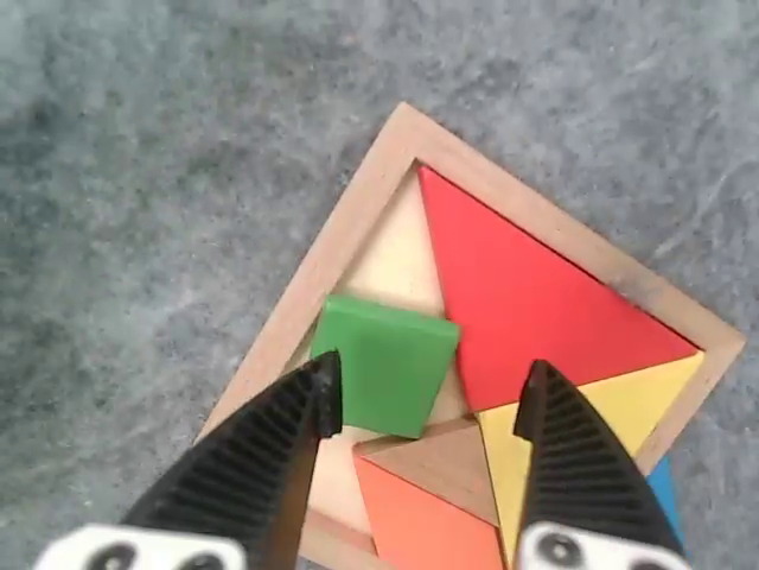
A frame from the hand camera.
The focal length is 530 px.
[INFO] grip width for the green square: 3.6 cm
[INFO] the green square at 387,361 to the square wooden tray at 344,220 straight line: 3.8 cm
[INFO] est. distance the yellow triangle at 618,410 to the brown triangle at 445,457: 5.2 cm
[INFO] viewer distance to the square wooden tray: 13.8 cm
